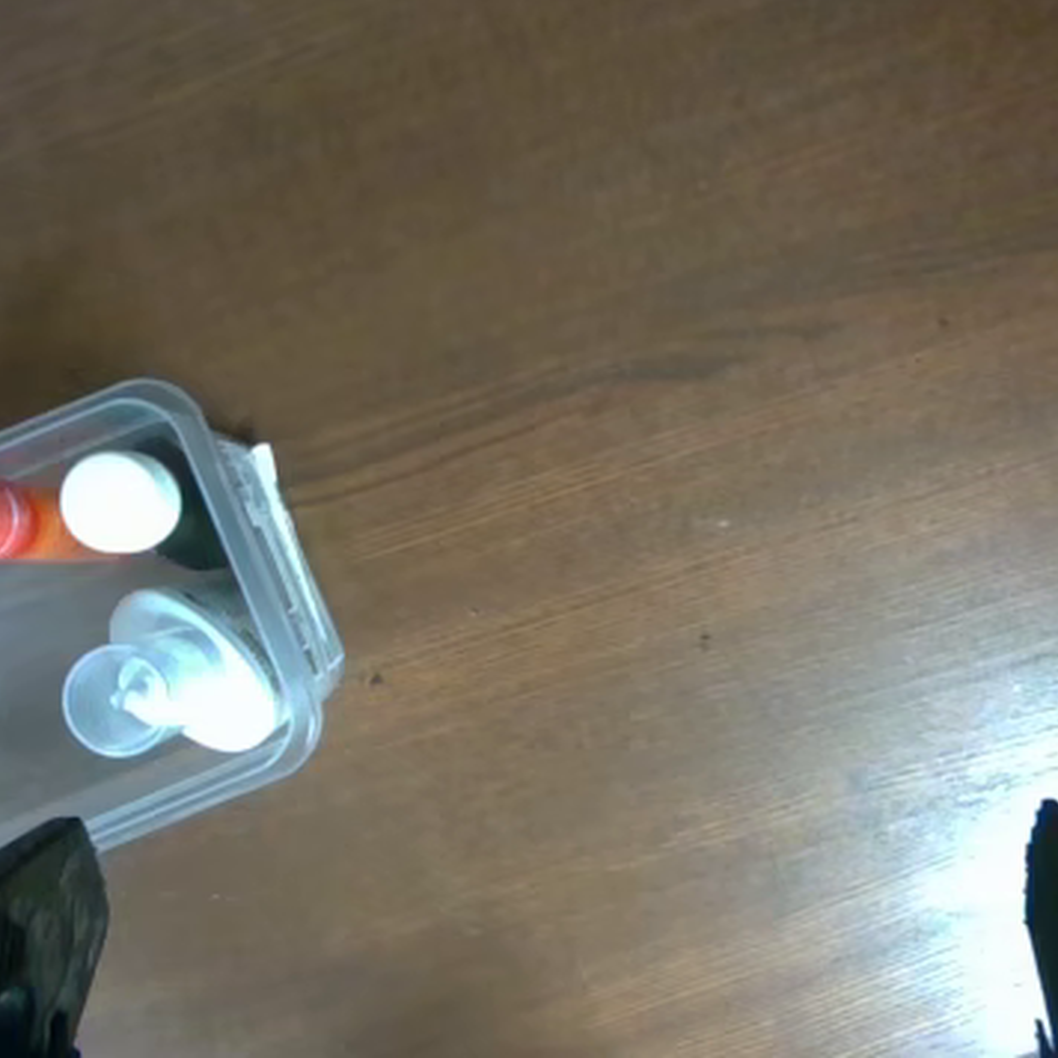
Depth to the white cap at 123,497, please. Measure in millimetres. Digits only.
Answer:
281
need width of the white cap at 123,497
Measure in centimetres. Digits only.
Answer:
3.4
